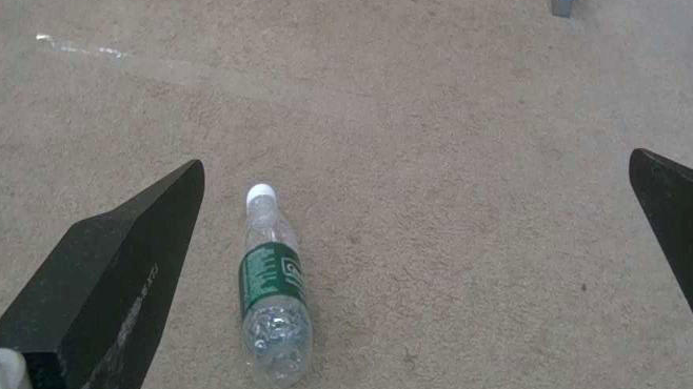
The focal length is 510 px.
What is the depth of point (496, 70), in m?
0.824
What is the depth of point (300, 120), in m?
0.701
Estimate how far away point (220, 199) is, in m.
0.596
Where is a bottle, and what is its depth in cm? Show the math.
Location: (275, 287)
Opposite edges: (238, 289), (305, 281)
Size in pixels = √((305 − 238)² + (289 − 281)²) = 67 px
Actual size ≈ 5.9 cm
Distance = focal length × actual size / size in pixels = 510 × 5.9 / 67 = 44.9 cm
